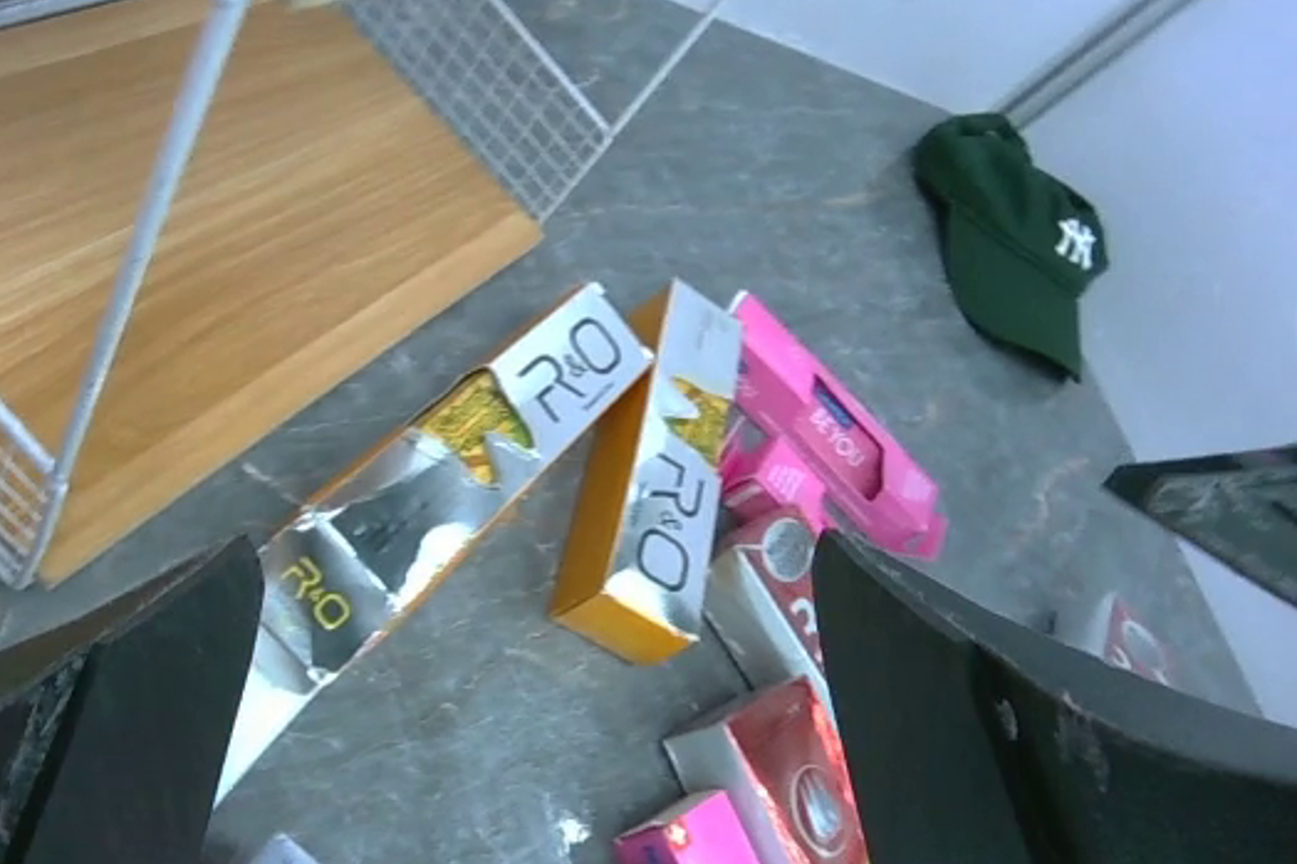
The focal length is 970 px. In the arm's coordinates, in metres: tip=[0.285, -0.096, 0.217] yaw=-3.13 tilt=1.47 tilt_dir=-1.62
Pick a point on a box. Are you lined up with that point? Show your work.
Box: at (632, 583)
Spot straight below the gripper: (196, 808)
Gap right in the picture ~ 0.144 m
Gap up in the picture ~ 0.093 m
Picture right, in the arm's axes = (cos(yaw), sin(yaw)) = (cos(-3.13), sin(-3.13)) = (-1.000, -0.012)
Picture up, in the arm's axes = (-sin(yaw), cos(yaw)) = (0.012, -1.000)
Move = gap right * picture right + gap up * picture up = 0.144 * (-1.000, -0.012) + 0.093 * (0.012, -1.000) = (-0.143, -0.095) m
New position = tip + move = (0.285, -0.096) + (-0.143, -0.095) = (0.142, -0.191) m
Length of the move = sqrt((-0.143)**2 + (-0.095)**2) = 0.172 m
Lined up (within 0.02 m)? 0.172 >= 0.02, so no
